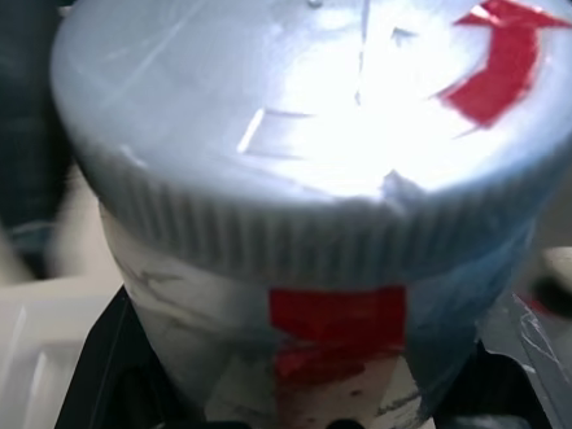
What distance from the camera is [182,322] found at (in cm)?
6.6

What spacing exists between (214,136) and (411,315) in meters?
0.031

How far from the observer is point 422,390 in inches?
3.05

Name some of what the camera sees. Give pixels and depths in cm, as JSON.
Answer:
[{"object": "bottle", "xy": [327, 335], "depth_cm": 6.1}]

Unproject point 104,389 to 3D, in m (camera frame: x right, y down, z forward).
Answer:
(-0.028, 0.027, 0.077)

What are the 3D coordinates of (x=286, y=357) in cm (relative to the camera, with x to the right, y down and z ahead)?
(0.0, 1.8, 6.4)

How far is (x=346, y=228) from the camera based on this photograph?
0.161 feet

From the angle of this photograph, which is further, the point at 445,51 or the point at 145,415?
the point at 145,415

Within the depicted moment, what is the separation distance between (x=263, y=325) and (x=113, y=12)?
0.141ft

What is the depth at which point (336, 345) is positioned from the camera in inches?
2.45

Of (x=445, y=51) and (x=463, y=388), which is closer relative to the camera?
(x=445, y=51)

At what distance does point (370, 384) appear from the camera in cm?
7.0

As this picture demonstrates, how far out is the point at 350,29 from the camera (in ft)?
0.194

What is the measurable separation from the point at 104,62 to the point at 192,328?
3.4cm

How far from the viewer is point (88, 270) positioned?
26.4 cm

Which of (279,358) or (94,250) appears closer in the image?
(279,358)

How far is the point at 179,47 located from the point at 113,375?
5.2cm

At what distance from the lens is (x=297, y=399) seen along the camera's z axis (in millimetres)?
72
